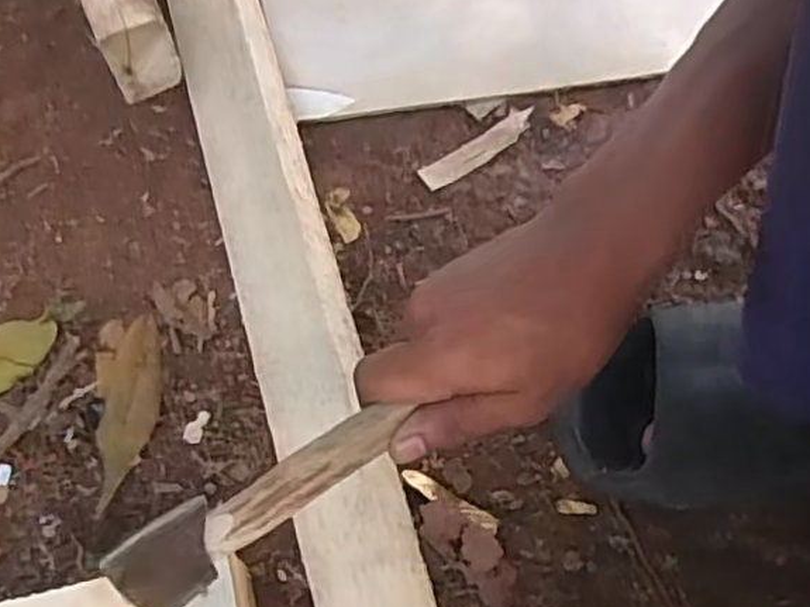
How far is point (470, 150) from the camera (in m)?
0.60
